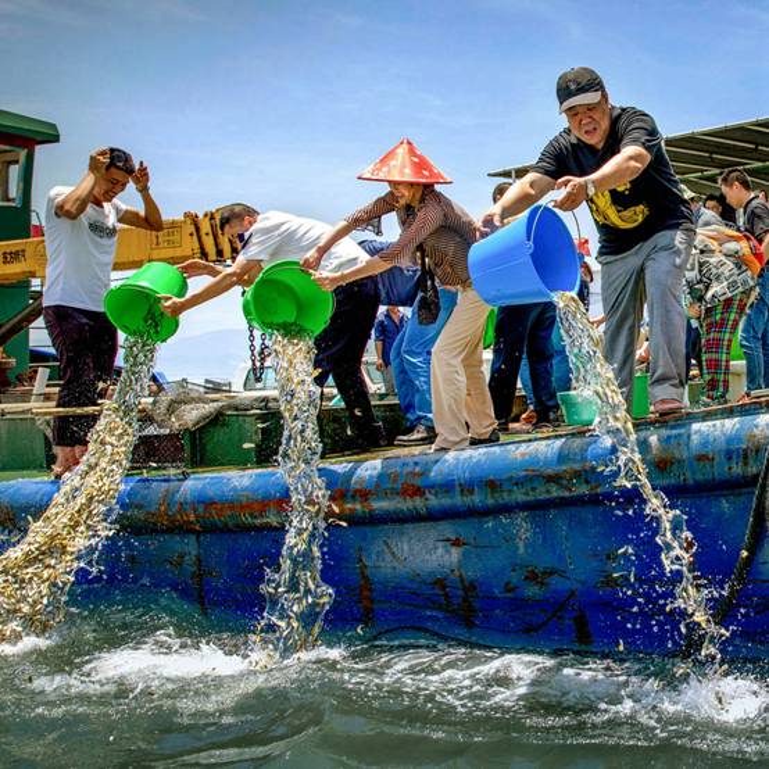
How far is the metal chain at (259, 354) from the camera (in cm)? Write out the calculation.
Edge pixels: (251, 324), (258, 384)
True span ≈ 34.6 cm
Span in pixels = √((258 - 251)² + (384 - 324)²) = 60 px
Focal length ≈ 1060 px
Distance = focal length · true span / span in pixels = 1060 · 34.6 / 60 = 611.3 cm
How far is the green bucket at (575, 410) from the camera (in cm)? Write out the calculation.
Edge pixels: (560, 407), (598, 407)
True span ≈ 17.6 cm
Span in pixels = 598 - 560 = 38 px
Distance = focal length · true span / span in pixels = 1060 · 17.6 / 38 = 490.9 cm
